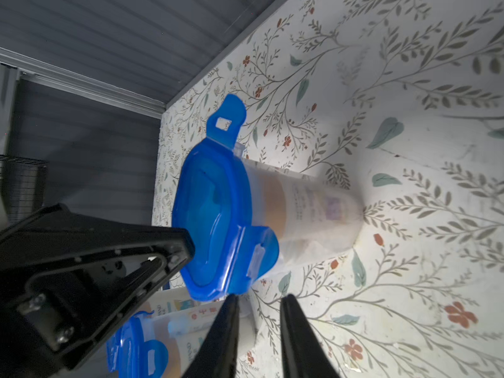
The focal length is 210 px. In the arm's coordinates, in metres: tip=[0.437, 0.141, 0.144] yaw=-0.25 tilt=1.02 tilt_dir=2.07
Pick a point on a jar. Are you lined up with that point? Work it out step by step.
Jar: pixel (208, 212)
Where the gripper would land, going straight down: (379, 271)
Error right in the picture ≈ -0.034 m
Error up in the picture ≈ 0.041 m
Picture right, in the arm's axes = (cos(yaw), sin(yaw)) = (cos(-0.25), sin(-0.25)) = (0.969, -0.247)
Picture up, in the arm's axes = (-sin(yaw), cos(yaw)) = (0.247, 0.969)
Move = error right × picture right + error up × picture up = -0.034 × (0.969, -0.247) + 0.041 × (0.247, 0.969) = (-0.023, 0.048) m
Target = tip + move = (0.437, 0.141) + (-0.023, 0.048) = (0.414, 0.189) m
Length of the move = √((-0.023)² + 0.048²) = 0.053 m
Lined up (within 0.02 m)? 0.053 ≥ 0.02, so no
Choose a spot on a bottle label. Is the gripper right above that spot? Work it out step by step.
Bottle label: pixel (316, 206)
Where the gripper would land, going straight down: (379, 271)
Error right in the picture ≈ -0.008 m
Error up in the picture ≈ 0.047 m
Picture right, in the arm's axes = (cos(yaw), sin(yaw)) = (cos(-0.25), sin(-0.25)) = (0.969, -0.247)
Picture up, in the arm's axes = (-sin(yaw), cos(yaw)) = (0.247, 0.969)
Move = error right × picture right + error up × picture up = -0.008 × (0.969, -0.247) + 0.047 × (0.247, 0.969) = (0.004, 0.048) m
Target = tip + move = (0.437, 0.141) + (0.004, 0.048) = (0.441, 0.189) m
Length of the move = √(0.004² + 0.048²) = 0.048 m
Lined up (within 0.02 m)? 0.048 ≥ 0.02, so no
